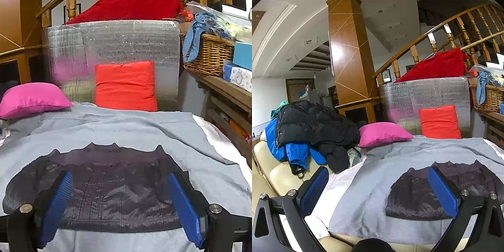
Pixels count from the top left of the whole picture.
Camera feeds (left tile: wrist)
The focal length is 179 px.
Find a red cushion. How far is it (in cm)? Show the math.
Location: (126, 85)
Endpoints: (95, 86), (155, 86)
Apparent size = 155 − 95 = 60 px
Physical size ≈ 39.8 cm
Depth = focal length × physical size / apparent size = 179 × 39.8 / 60 = 118.7 cm
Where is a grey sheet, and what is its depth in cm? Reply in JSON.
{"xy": [145, 129], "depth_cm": 81.5}
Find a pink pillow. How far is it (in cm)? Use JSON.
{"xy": [31, 100], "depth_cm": 80.5}
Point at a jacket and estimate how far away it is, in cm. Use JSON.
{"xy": [112, 188], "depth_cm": 42.2}
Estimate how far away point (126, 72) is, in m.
1.174
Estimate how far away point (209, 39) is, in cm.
73.3
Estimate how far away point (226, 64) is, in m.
0.730
